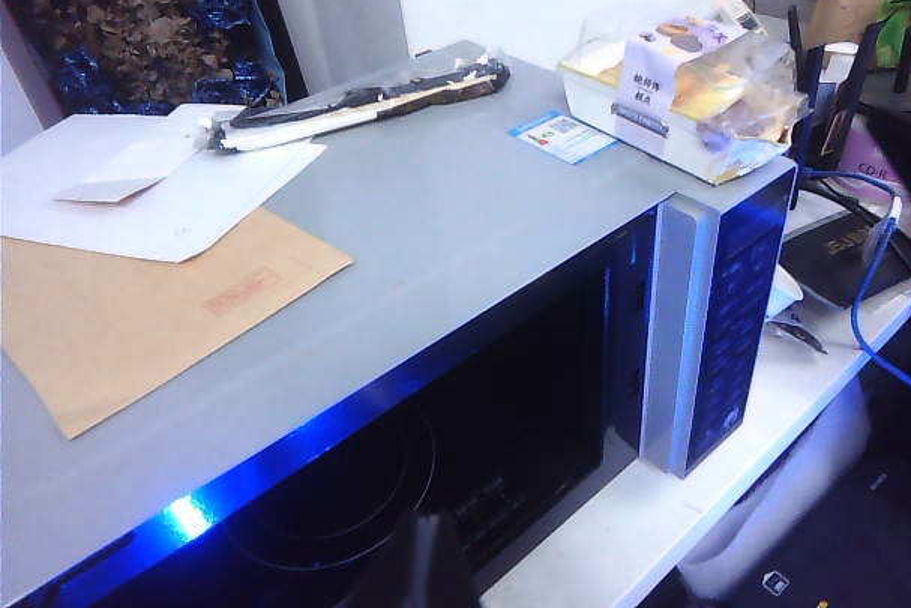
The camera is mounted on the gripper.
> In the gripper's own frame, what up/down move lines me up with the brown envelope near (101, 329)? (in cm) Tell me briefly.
The gripper should go 10.9 cm down.
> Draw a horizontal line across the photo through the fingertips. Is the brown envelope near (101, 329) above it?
Yes.
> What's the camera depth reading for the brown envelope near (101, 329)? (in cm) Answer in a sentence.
In camera coordinates, the brown envelope near (101, 329) has a depth of 32.0 cm.
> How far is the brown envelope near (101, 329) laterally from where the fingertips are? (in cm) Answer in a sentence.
The off-center distance of the brown envelope near (101, 329) from the gripper centerline is 17.6 cm left.
